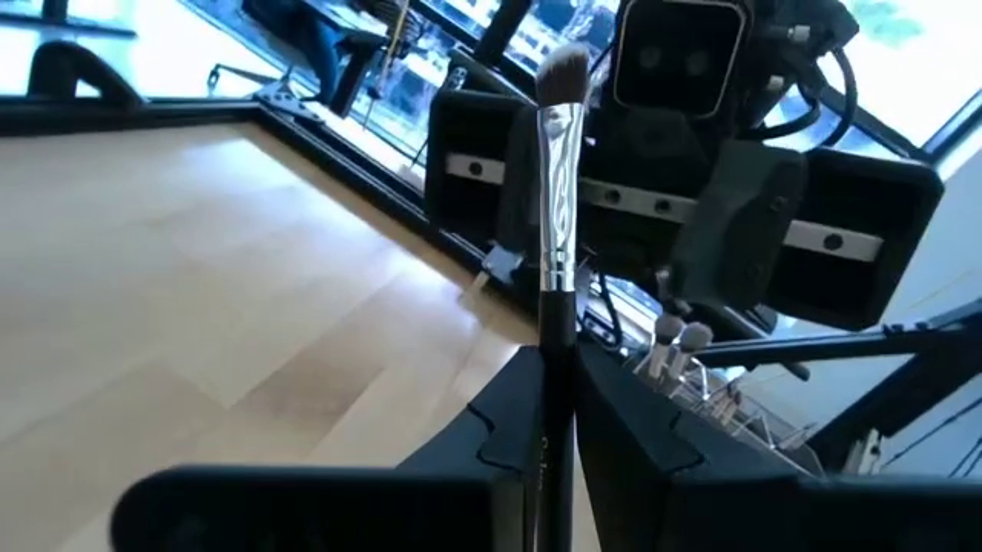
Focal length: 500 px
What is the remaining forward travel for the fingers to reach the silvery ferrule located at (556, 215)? approximately 0.006 metres
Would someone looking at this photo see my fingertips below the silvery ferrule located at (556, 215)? yes
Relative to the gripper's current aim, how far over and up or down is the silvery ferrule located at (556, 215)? right: 0.002 metres, up: 0.033 metres
